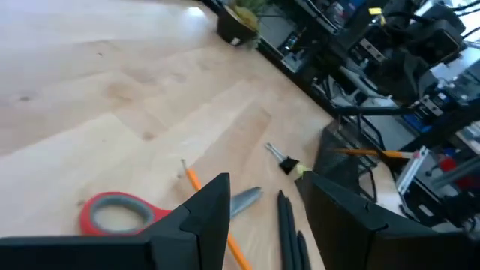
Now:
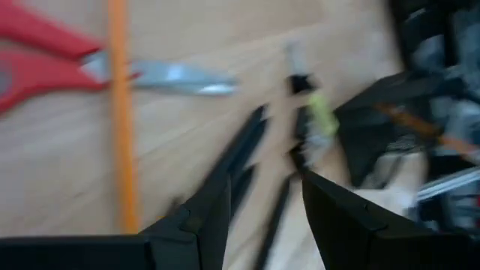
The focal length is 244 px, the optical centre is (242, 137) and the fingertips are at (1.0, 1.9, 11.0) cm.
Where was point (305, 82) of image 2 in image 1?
[288, 162]
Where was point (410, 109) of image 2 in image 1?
[357, 146]
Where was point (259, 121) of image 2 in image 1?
[284, 201]
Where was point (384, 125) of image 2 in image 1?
[347, 159]
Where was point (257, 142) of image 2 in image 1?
[292, 214]
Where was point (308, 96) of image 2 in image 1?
[295, 169]
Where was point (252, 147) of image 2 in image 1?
[292, 220]
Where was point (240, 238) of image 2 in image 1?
out of view
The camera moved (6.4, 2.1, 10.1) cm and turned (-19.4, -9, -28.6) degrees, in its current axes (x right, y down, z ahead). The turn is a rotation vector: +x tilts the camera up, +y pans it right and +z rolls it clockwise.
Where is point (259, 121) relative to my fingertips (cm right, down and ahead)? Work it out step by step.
Match in image 1: (284, 201)
Lens distortion: small
With the camera's turn undone = (284, 201) rotated by (19.4, 9, 28.6) degrees = (305, 142)
Parallax in x = 305 - 259 = 46 px
Pixels from centre = 305 - 242 = 63 px
Depth = (focal length × move right - pixels from centre × move ahead) / parallax = (244 × 6.4 - 63 × 10.1) / 46 = (1561.6 - 636.3) / 46 = 925.3 / 46 = 20.1 cm
Right of the camera = (x - centre x) × depth / focal length = (259 - 242) × 20.1 / 244 = 1.4 cm
Down from the camera = (y - centre y) × depth / focal length = (121 - 137) × 20.1 / 244 = -1.3 cm
From the fingertips = (right, down, depth) - fingertips = (1.4, -1.3, 20.1) - (1.0, 1.9, 11.0) = (0.4, -3.2, 9.1) cm
Between the fingers? no
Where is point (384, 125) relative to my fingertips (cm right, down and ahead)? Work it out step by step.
Match in image 1: (347, 159)
Lens distortion: small, but the parallax is too slight for a reliable depth
Depth by eye ≈ 26.6 cm
Right of the camera ≈ 15.7 cm
Down from the camera ≈ -1.3 cm
From the fingertips = (right, down, depth) - fingertips = (15.7, -1.3, 26.6) - (1.0, 1.9, 11.0) = (14.7, -3.2, 15.6) cm
Between the fingers? no
